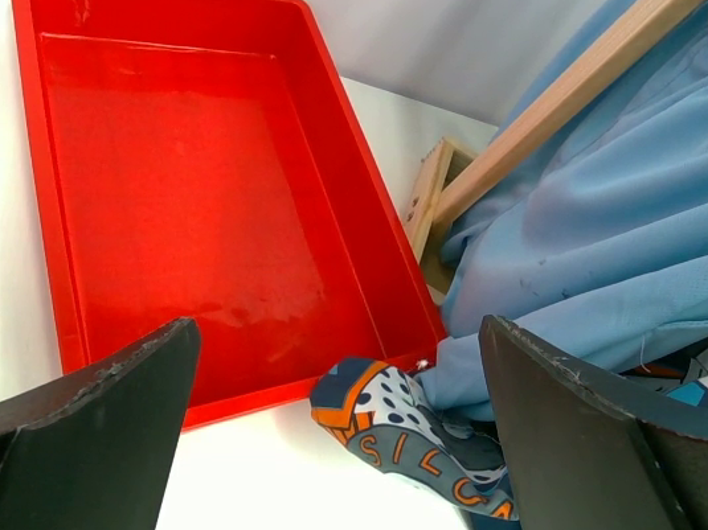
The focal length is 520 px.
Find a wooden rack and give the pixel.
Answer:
(425, 204)

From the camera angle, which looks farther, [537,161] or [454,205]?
[454,205]

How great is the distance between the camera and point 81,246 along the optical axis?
41.3 centimetres

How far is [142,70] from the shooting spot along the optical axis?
52.1 cm

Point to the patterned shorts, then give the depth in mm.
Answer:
[392, 428], 316 mm

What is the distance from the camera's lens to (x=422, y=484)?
29.2cm

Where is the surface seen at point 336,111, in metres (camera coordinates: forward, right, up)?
(0.533, -0.018, 0.158)

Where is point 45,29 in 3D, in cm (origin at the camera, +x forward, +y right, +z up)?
(48.7, -29.7, 22.7)

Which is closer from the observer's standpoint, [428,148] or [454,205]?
[454,205]

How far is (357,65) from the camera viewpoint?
67.0 cm

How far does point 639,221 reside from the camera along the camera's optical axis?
290 millimetres

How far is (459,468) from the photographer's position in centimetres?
29.0

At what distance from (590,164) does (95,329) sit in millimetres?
374

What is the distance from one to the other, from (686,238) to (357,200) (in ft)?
1.022

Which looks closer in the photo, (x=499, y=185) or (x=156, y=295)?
(x=156, y=295)

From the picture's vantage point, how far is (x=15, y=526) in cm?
6.6

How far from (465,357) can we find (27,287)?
12.90 inches

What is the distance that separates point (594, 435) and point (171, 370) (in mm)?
92

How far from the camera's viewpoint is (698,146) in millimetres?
285
